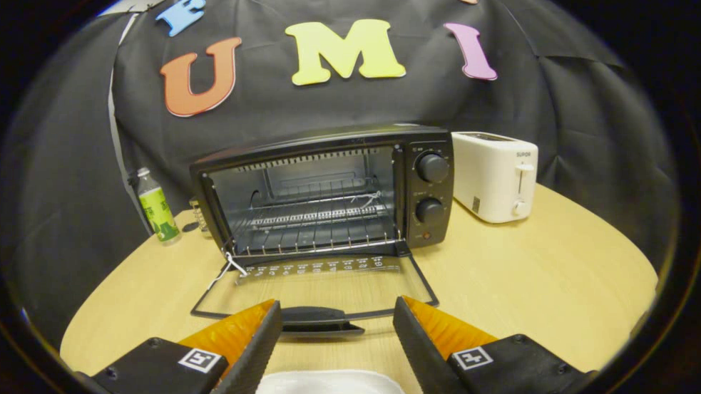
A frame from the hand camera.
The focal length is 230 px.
Input: the depth at the door handle at [321, 320]?
Output: Around 17.3 cm.
Input: From this vantage point, how far off is the white plate at [375, 390]?
Output: Around 11.8 cm.
Input: Is the toaster oven at [332, 190] in front of the white toaster at [494, 176], as seen from the camera? Reply YES or NO.
Output: NO.
Input: I want to know how far pixel [272, 216] is from the camera.
Output: Around 38.5 cm.
Input: The green-labelled bottle at [155, 206] closer than 24 cm to the lens? Reply YES or NO.
Output: NO.
